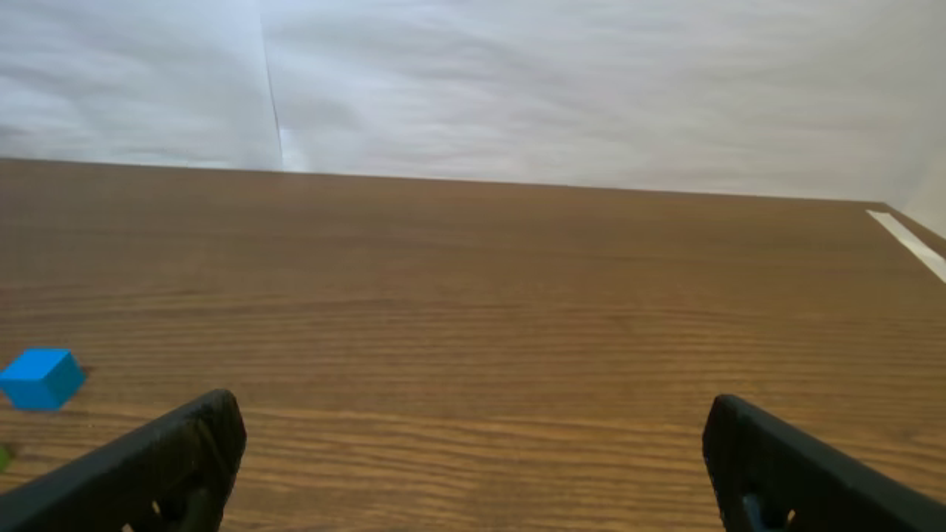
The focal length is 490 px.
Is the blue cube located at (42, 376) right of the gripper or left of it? left
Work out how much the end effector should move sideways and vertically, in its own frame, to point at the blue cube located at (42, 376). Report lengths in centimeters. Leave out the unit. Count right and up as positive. (-26.1, -11.9)
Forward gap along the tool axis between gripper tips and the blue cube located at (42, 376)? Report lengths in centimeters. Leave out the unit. 14.6
